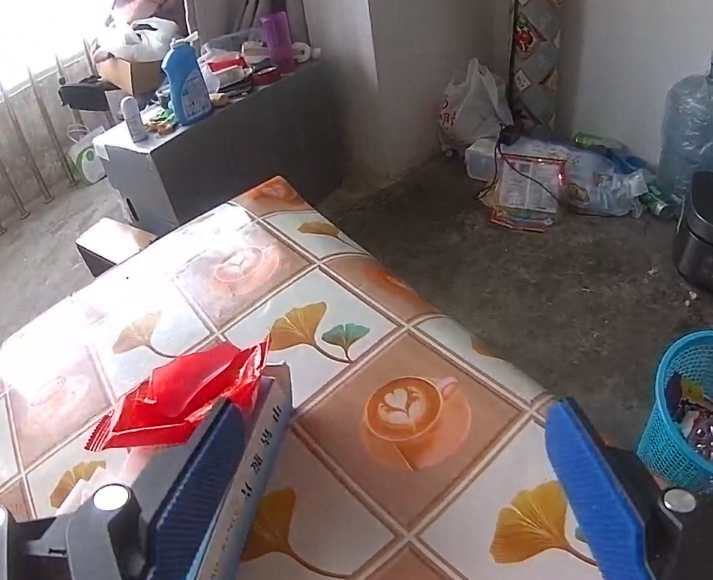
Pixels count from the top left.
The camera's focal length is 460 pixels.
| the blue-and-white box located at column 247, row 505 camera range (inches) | 8.5 |
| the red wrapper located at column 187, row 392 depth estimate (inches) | 8.9 |
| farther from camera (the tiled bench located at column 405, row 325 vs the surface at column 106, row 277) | surface at column 106, row 277 |
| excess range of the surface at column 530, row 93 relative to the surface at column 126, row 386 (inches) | 39.7 |
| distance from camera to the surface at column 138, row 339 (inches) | 13.2 |
